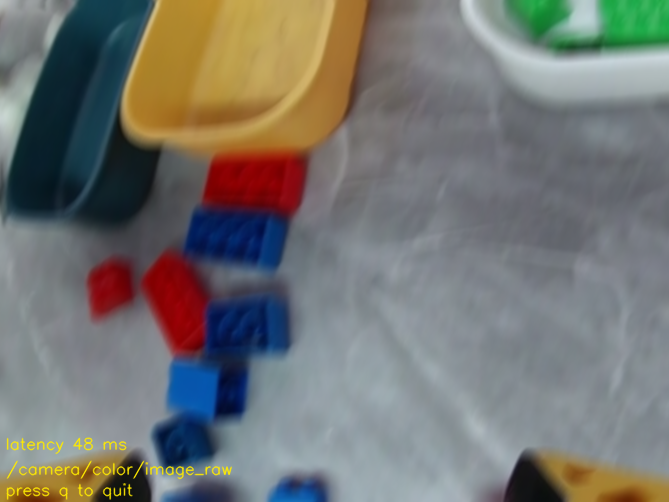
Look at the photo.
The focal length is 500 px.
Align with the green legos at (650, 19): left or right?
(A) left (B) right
(B) right
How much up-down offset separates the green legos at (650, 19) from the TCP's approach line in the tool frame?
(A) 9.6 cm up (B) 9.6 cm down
(A) 9.6 cm up
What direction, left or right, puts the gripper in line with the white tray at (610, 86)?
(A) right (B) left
(A) right
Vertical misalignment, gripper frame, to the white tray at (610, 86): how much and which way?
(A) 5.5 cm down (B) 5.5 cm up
(B) 5.5 cm up
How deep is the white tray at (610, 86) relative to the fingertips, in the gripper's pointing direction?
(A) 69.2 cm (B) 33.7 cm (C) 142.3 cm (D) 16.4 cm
(D) 16.4 cm
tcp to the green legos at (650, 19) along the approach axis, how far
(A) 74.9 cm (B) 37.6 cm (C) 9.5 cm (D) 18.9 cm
(D) 18.9 cm
